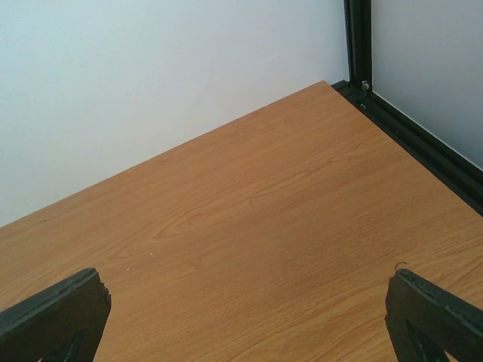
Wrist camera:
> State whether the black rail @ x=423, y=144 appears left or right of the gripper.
Right
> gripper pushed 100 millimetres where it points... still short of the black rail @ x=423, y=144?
Yes
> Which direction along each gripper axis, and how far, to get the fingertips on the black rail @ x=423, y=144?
230 millimetres right; 52 millimetres down; 299 millimetres forward
